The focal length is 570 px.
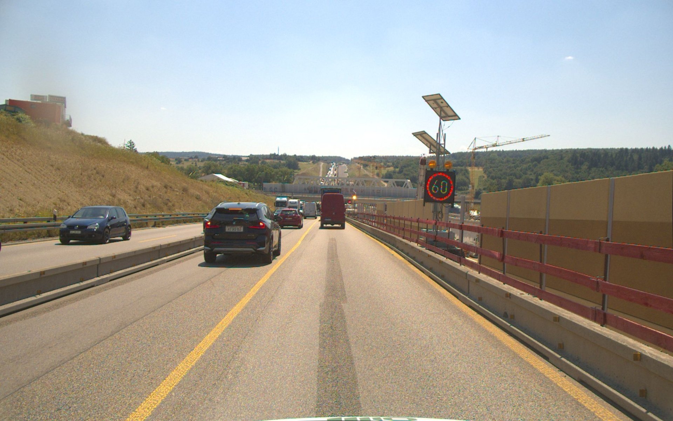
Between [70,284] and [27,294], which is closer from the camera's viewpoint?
[27,294]

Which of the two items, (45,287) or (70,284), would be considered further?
(70,284)

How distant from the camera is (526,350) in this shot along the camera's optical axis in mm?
6241

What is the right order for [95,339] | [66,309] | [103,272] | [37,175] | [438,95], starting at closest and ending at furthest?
[95,339], [66,309], [103,272], [438,95], [37,175]

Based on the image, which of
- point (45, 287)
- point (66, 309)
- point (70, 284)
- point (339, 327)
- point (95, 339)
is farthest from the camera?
point (70, 284)

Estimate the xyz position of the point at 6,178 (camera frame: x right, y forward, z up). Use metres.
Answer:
(-20.77, 35.05, 1.71)

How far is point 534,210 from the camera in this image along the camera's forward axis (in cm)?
2371

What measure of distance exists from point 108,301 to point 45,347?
9.73 ft

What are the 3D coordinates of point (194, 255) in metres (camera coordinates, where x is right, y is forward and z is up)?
(-4.65, 17.78, -1.44)

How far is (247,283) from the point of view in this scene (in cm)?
1128

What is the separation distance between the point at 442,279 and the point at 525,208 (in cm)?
1459

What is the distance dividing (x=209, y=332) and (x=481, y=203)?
1054 inches

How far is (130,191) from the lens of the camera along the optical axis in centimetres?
5666

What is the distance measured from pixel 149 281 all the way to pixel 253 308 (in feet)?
13.3

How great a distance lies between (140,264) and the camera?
526 inches

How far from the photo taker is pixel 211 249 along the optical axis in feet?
46.6

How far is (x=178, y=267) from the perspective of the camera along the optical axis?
46.3ft

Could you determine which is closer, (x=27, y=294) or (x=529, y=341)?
(x=529, y=341)

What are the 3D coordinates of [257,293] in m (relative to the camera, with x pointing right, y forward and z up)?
(-1.48, 9.93, -1.45)

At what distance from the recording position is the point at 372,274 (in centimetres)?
1333

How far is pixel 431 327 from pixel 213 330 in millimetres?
2773

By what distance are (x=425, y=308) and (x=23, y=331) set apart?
550 centimetres

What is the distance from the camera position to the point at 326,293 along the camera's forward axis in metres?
10.2
